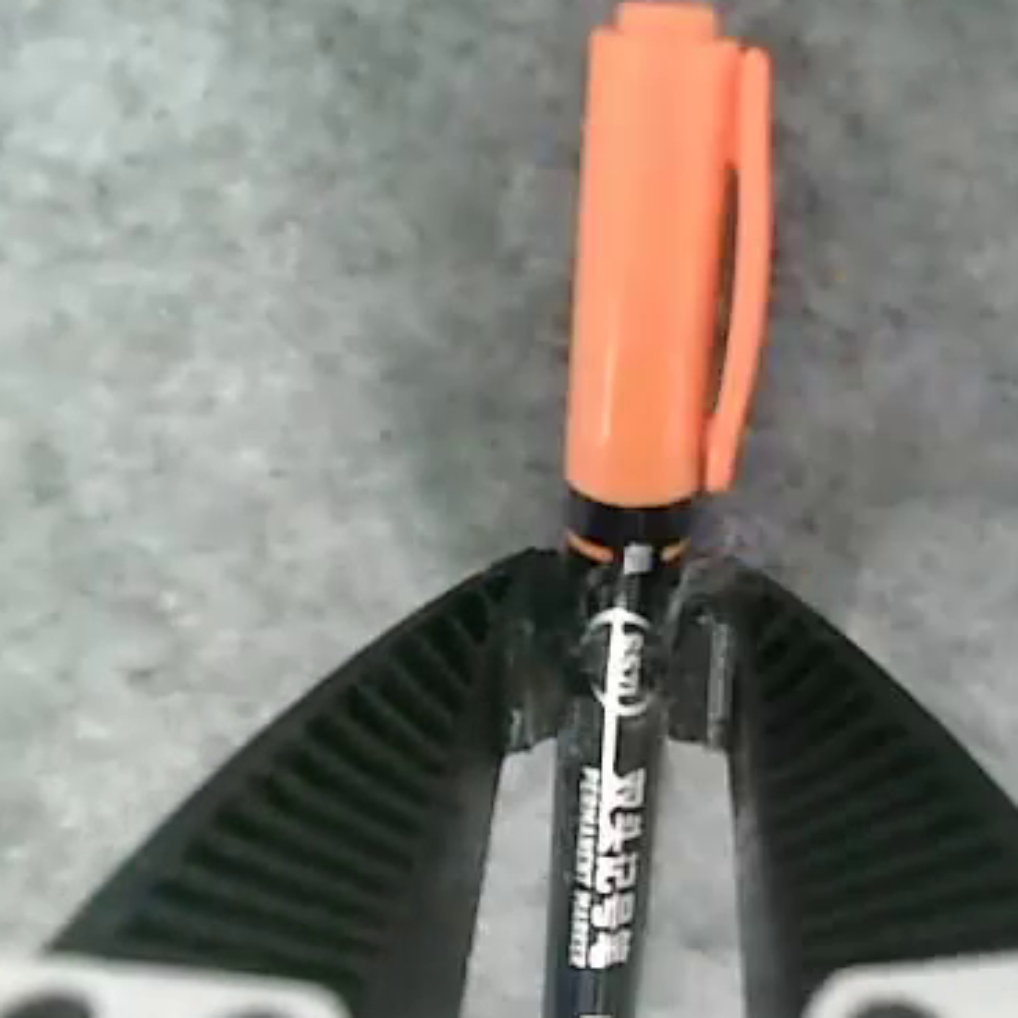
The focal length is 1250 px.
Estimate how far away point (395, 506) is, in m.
0.12
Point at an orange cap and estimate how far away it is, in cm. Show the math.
Location: (678, 92)
Endpoints: (657, 503), (688, 5)
Apparent size = √((688 − 657)² + (503 − 5)²) = 499 px
Real size ≈ 4.1 cm
Distance from the camera = focal length × real size ÷ apparent size = 1250 × 4.1 ÷ 499 = 10.3 cm
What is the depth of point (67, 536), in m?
0.13
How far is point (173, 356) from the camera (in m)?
0.12
